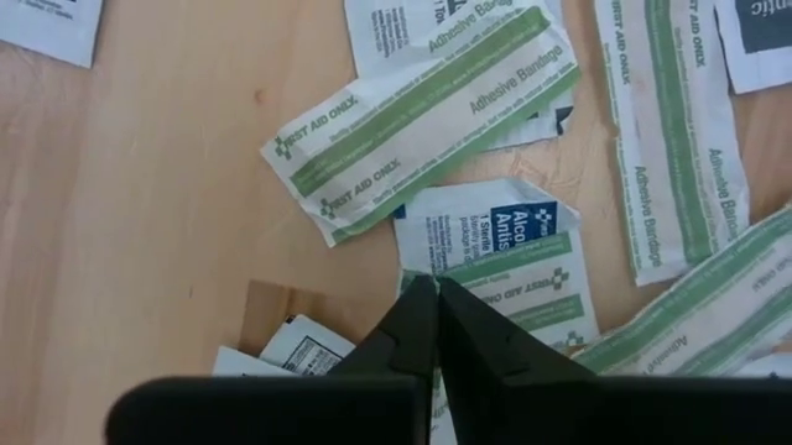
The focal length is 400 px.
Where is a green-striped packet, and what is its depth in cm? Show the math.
Pixel: (375, 144)
Endpoints: (296, 198), (554, 23)
Size in the image = sqrt((554 - 296)**2 + (198 - 23)**2) = 312 px
Physical size ~ 8.6 cm
Depth = focal length * physical size / size in the image = 400 * 8.6 / 312 = 11.0 cm
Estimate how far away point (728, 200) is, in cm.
11.6
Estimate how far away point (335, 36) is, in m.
0.11
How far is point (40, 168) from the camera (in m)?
0.11
